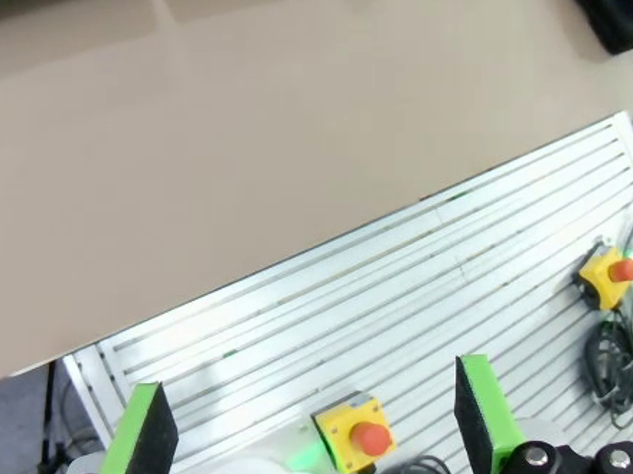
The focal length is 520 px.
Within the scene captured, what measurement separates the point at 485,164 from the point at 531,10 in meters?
0.282

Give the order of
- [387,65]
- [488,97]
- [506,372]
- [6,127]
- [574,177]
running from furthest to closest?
1. [574,177]
2. [506,372]
3. [488,97]
4. [387,65]
5. [6,127]

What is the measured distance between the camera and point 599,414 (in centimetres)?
78.0

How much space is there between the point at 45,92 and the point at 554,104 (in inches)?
25.02

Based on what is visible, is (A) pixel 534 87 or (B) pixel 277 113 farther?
(A) pixel 534 87

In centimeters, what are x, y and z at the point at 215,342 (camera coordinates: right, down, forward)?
(-12.0, 12.6, 61.0)

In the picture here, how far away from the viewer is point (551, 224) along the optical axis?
0.798 m

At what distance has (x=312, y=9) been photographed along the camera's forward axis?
1.836 ft

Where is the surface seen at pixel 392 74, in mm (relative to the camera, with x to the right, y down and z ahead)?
(89, -188, 581)

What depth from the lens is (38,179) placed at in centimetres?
44.2

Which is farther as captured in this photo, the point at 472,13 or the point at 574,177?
the point at 574,177

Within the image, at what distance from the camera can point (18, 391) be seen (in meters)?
1.157

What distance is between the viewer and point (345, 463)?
565 millimetres

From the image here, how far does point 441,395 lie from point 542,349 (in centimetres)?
19.7

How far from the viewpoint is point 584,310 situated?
0.798 meters

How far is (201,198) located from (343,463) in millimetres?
338

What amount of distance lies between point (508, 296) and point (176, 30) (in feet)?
1.920

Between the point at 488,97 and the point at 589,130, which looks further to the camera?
the point at 589,130

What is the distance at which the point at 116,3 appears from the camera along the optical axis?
1.600 ft

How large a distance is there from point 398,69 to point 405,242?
0.782ft

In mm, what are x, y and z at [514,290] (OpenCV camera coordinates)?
(300, 81, 755)

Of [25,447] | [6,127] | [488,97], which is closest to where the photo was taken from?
[6,127]

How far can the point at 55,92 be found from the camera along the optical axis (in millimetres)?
457
